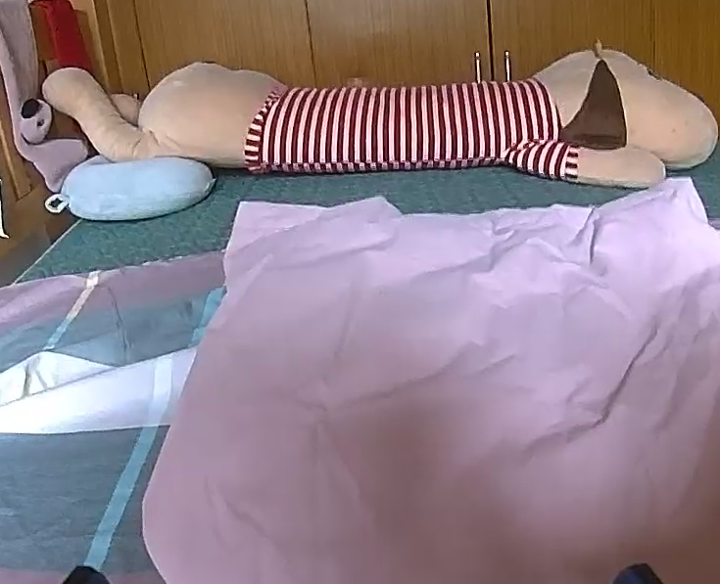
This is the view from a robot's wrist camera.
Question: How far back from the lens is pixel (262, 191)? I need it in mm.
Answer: About 1054 millimetres from the camera.

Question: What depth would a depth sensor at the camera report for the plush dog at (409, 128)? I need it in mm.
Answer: The plush dog at (409, 128) sits about 1011 millimetres away.

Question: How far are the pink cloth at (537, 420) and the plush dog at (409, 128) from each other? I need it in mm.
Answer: Best guess: 814 millimetres.

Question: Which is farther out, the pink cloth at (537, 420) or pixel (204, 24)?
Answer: Farther: pixel (204, 24)

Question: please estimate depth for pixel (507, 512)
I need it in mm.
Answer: Maybe 248 millimetres.

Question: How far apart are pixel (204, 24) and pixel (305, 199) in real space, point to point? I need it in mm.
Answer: 573 millimetres or so.

